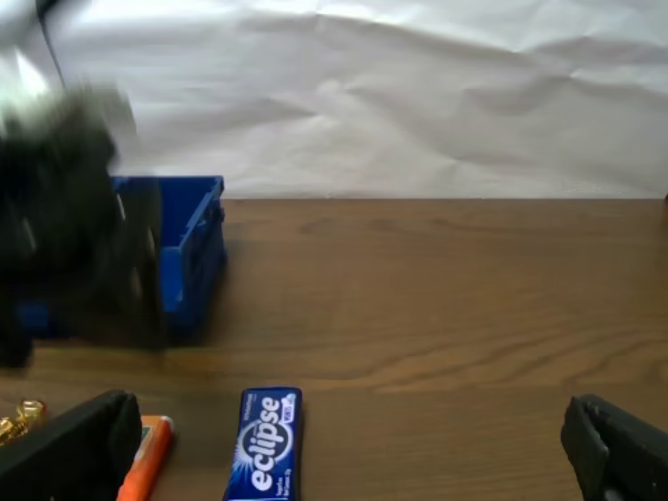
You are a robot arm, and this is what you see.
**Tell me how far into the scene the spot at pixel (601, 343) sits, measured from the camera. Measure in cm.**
36.8 cm

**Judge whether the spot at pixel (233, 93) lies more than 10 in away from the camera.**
yes

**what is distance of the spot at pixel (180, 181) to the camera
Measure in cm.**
46.3 cm

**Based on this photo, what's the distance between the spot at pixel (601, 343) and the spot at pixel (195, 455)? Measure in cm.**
32.4 cm

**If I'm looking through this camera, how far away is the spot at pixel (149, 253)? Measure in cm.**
19.3 cm

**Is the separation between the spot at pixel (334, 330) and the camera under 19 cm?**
no

